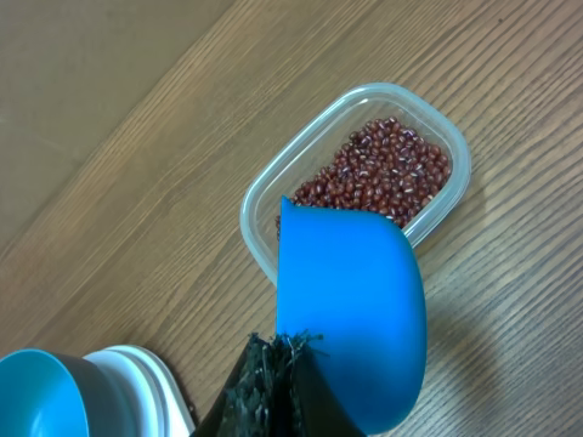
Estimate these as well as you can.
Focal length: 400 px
est. distance the surface at x=167, y=239 to the tub at x=256, y=209: 0.163 meters
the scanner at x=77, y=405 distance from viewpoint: not in this picture
beans (x, y): x=381, y=164
blue scoop in view: 1
range the surface at x=582, y=322 to the surface at x=498, y=151: 0.132 meters
the surface at x=309, y=342 camera depth: 0.099 meters
